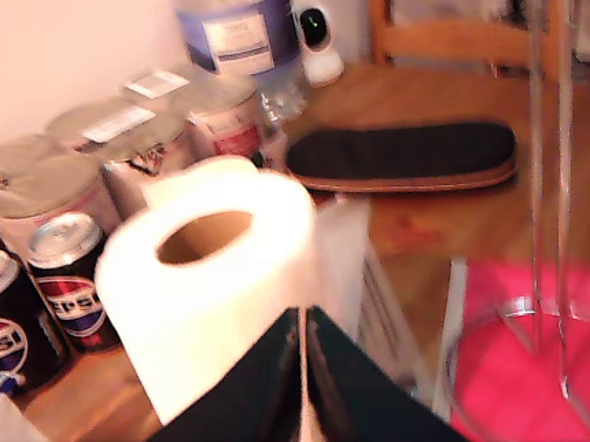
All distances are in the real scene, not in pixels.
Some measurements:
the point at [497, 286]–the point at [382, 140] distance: 219 mm
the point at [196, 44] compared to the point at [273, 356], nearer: the point at [273, 356]
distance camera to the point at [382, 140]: 666 mm
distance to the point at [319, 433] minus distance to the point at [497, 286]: -400 mm
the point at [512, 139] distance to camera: 621 mm
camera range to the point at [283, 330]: 120 mm
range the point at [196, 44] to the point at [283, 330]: 725 mm
